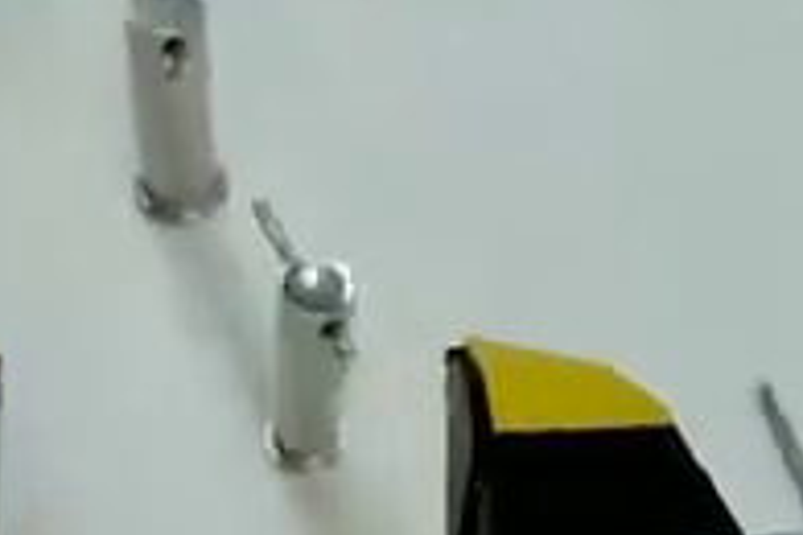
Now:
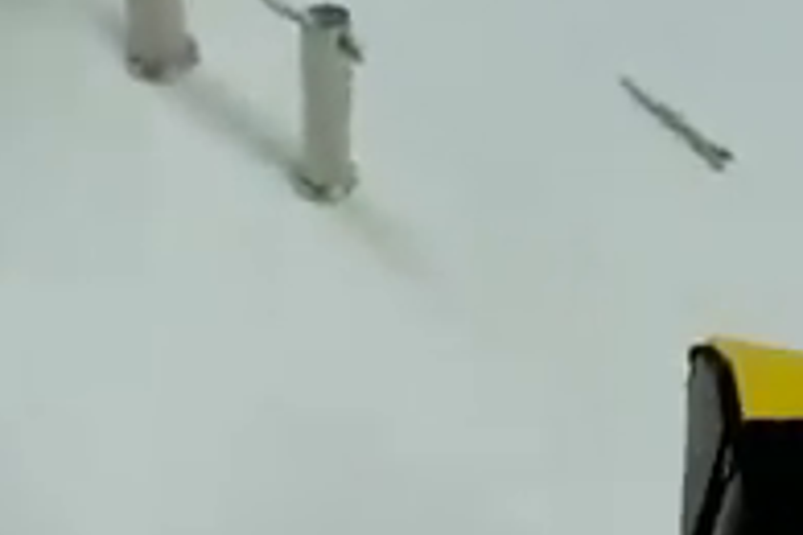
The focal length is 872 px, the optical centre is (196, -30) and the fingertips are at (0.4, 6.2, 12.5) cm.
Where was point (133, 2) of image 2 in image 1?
[141, 126]
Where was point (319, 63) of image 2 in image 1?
[299, 335]
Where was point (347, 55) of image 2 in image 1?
[337, 343]
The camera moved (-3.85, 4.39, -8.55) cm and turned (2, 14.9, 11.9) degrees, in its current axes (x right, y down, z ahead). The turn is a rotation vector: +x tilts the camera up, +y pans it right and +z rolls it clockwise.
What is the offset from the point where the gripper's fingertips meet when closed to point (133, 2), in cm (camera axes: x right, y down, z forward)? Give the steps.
Match in image 1: (141, 126)
Lens distortion: small
Corrected for the turn = (141, 126) rotated by (-2, -14.9, -11.9) degrees = (-56, 199)
Shift in y = 199 - 2 = 197 px
Pixels from centre = 199 - (-30) = 229 px
Depth = (focal length * move down - pixels from centre * move ahead) / shift = (872 * 4.39 - 229 * (-8.55)) / 197 = (3828.08 - (-1957.95)) / 197 = 5786.03 / 197 = 29.4 cm
Right of the camera = (x - centre x) * depth / focal length = (133 - 196) * 29.4 / 872 = -2.1 cm
Down from the camera = (y - centre y) * depth / focal length = (2 - (-30)) * 29.4 / 872 = 1.1 cm
Offset = (right, down, depth) - fingertips = (-2.1, 1.1, 29.4) - (0.4, 6.2, 12.5) = (-2.5, -5.1, 16.9) cm
Between the fingers? no
